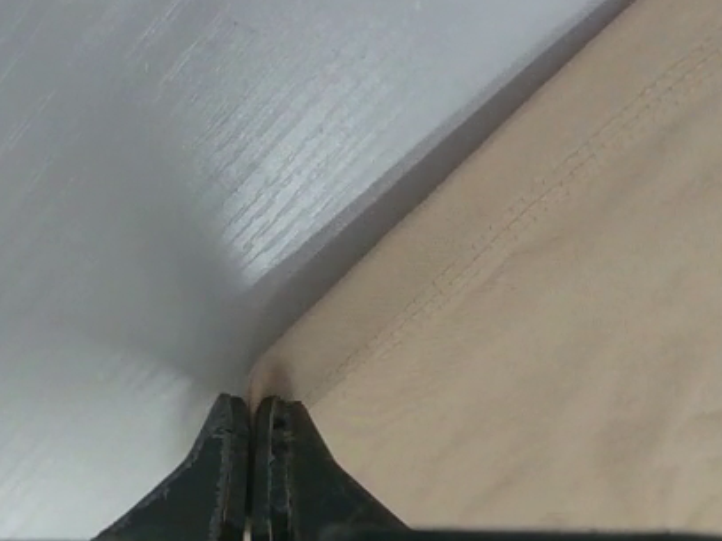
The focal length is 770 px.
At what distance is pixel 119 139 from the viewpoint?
119 mm

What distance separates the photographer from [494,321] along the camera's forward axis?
165 mm

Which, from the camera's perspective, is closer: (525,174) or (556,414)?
(525,174)

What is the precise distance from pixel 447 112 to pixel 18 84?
0.234ft

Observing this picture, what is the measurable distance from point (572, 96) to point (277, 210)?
0.057 meters

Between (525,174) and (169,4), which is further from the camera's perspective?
(525,174)

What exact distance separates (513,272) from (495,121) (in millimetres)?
33

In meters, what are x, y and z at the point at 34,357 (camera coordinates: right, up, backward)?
(-0.059, -0.016, -0.133)

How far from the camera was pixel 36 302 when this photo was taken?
0.128 m

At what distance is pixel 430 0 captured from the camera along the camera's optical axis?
0.416 feet

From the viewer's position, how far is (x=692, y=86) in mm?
153

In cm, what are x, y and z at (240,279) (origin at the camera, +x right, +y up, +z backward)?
(-2.2, -0.2, -14.0)

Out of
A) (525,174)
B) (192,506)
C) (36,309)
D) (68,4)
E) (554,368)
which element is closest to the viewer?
(192,506)

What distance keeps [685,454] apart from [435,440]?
0.077 m

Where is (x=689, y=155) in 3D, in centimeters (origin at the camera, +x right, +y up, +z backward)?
(6.4, 2.3, -16.1)

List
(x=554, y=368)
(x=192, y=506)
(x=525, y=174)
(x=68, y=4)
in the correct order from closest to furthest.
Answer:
(x=192, y=506), (x=68, y=4), (x=525, y=174), (x=554, y=368)

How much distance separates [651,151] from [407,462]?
84 millimetres

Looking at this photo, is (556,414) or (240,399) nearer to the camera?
(240,399)

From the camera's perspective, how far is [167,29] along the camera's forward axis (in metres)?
0.114

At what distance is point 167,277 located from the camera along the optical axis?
13.4 centimetres

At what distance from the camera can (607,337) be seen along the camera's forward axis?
0.179 meters

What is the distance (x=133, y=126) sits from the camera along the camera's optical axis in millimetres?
119

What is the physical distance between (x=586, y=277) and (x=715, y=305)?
0.039m
